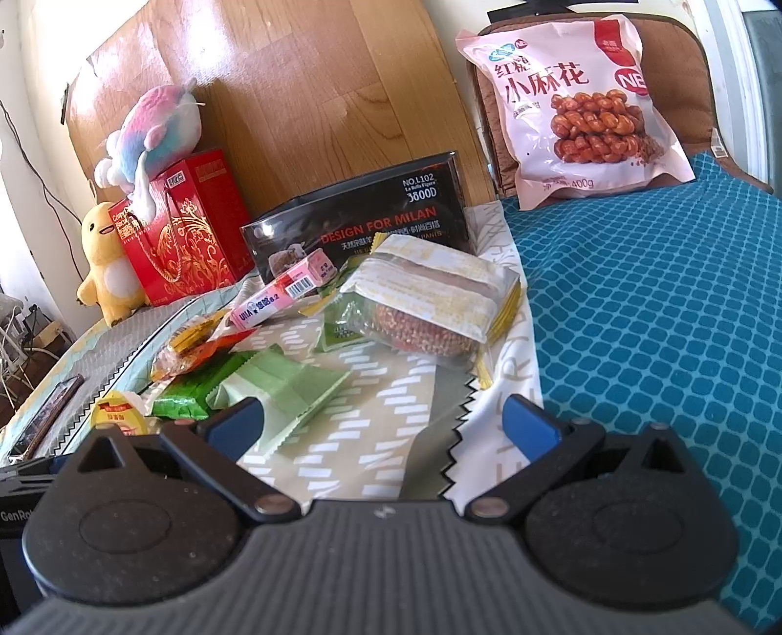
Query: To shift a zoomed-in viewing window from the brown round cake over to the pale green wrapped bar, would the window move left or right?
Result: left
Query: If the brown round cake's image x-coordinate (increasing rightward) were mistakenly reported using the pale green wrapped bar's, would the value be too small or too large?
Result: too small
